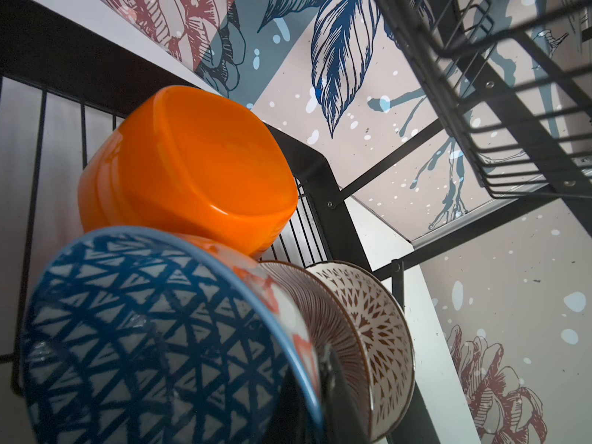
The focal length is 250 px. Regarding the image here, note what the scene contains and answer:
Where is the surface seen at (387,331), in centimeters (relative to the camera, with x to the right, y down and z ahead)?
(6.4, 7.1, 17.0)

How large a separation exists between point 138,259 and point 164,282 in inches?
0.82

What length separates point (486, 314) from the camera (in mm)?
532

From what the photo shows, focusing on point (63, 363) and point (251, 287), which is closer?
point (251, 287)

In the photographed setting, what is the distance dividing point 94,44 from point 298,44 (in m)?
0.26

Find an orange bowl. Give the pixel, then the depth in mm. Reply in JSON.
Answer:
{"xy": [190, 165], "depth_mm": 121}

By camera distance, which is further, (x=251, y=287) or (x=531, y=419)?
(x=531, y=419)

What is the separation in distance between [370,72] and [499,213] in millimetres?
286

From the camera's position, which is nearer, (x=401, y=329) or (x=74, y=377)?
(x=74, y=377)

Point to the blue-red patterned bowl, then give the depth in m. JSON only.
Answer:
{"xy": [133, 326], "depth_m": 0.123}

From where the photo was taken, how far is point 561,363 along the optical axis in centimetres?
41.9

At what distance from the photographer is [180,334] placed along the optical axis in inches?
5.12

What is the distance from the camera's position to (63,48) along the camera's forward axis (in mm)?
157

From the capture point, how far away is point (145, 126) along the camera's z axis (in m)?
0.12

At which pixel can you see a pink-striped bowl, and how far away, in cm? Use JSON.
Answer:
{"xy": [325, 319], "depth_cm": 13.3}

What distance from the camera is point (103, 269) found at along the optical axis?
0.326 feet

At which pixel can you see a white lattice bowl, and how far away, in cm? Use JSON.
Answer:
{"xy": [377, 319], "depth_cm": 17.6}

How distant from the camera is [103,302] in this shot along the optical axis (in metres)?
0.11

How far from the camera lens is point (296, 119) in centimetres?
42.6

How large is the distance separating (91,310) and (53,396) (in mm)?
32

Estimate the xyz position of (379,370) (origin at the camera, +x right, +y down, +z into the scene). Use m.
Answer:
(0.057, 0.094, 0.167)
